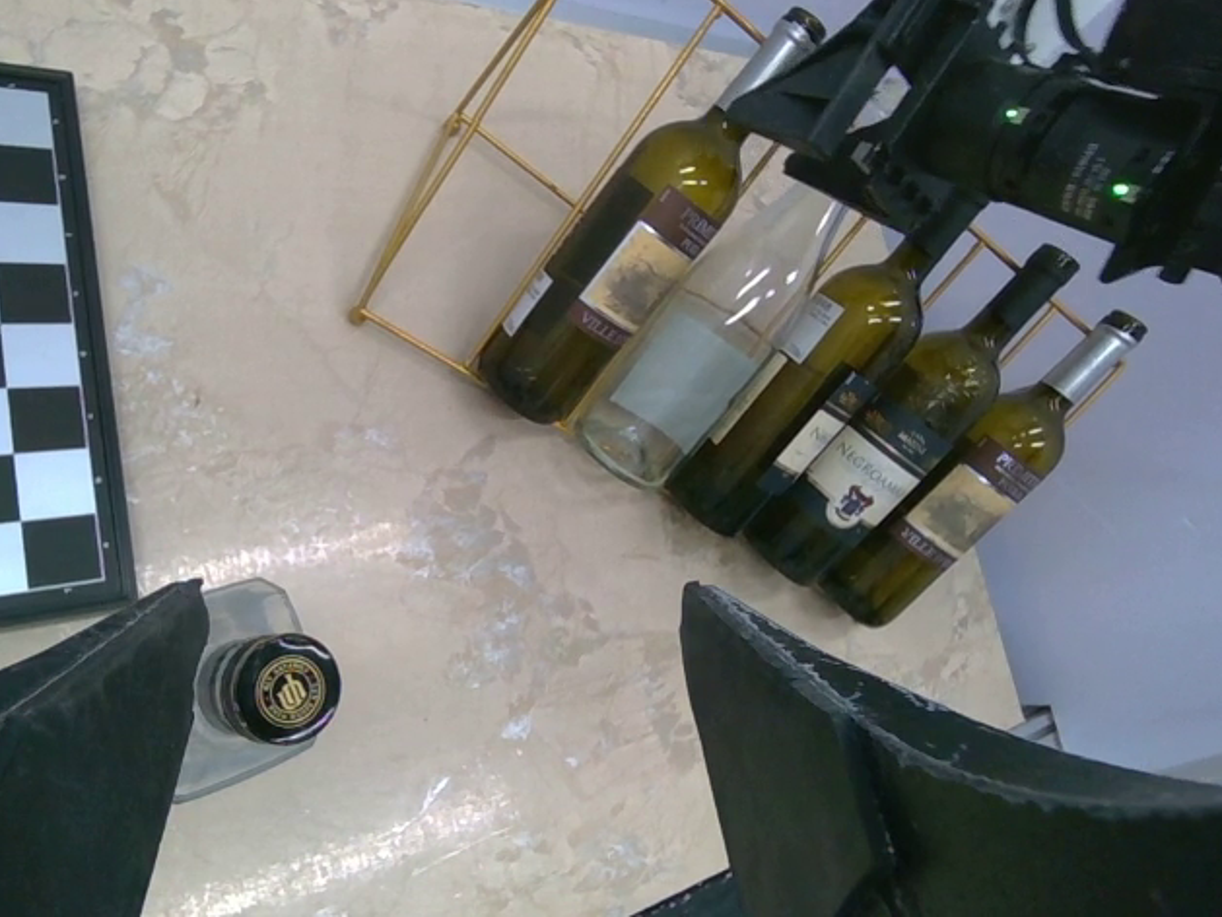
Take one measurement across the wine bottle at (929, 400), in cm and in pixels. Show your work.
Real size: about 29.0 cm
Edge pixels: (773, 565), (1068, 256)
Size in pixels = sqrt((1068 - 773)^2 + (565 - 256)^2) = 427 px
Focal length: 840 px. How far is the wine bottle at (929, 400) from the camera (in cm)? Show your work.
Distance from the camera = focal length * real size / size in pixels = 840 * 29.0 / 427 = 57.0 cm
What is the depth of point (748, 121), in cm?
44.8
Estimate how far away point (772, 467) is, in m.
0.585
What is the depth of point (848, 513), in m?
0.608
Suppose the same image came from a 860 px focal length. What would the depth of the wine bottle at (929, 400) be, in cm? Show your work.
Distance from the camera = focal length * real size / size in pixels = 860 * 29.0 / 427 = 58.4 cm
